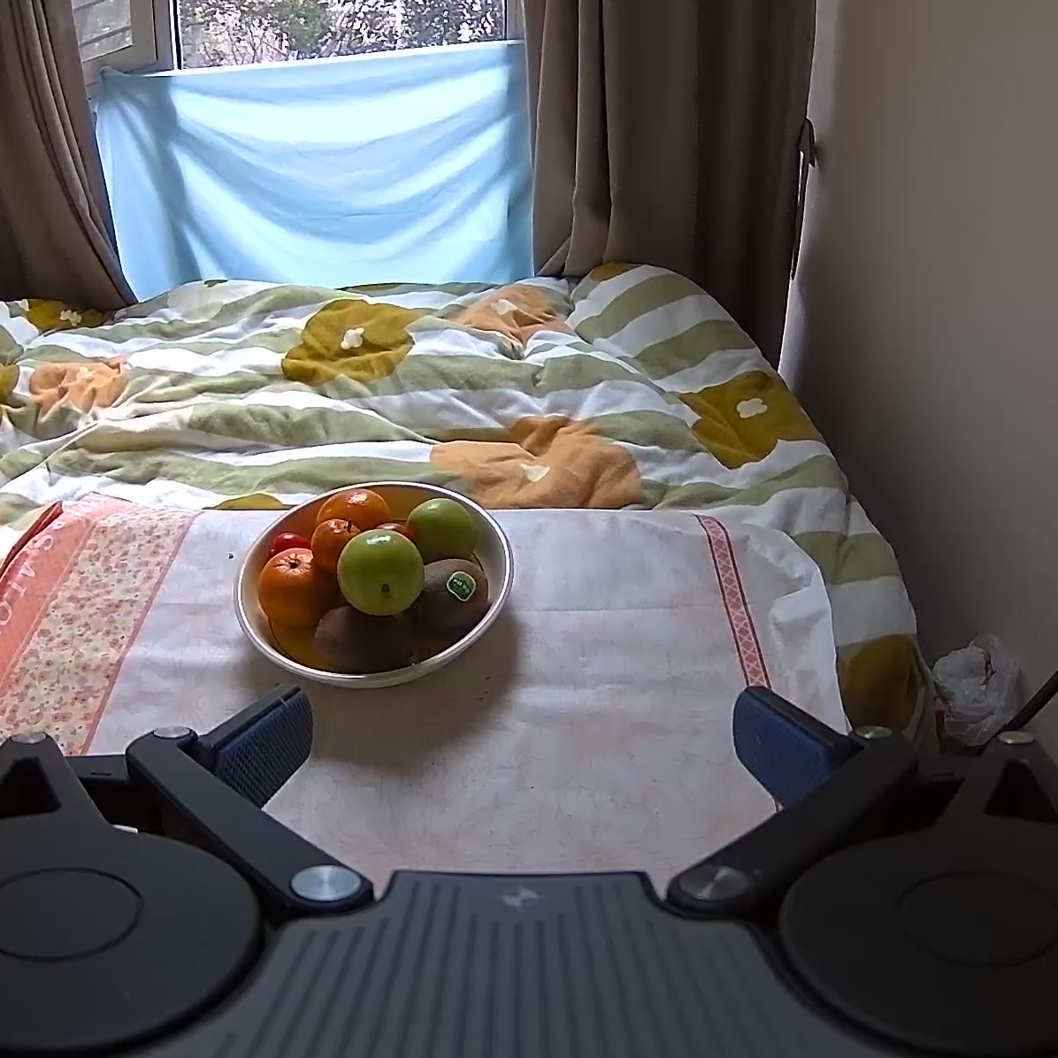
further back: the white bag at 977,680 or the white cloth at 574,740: The white bag
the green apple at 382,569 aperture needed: 54 mm
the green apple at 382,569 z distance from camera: 391 mm
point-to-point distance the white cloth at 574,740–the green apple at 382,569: 157 mm
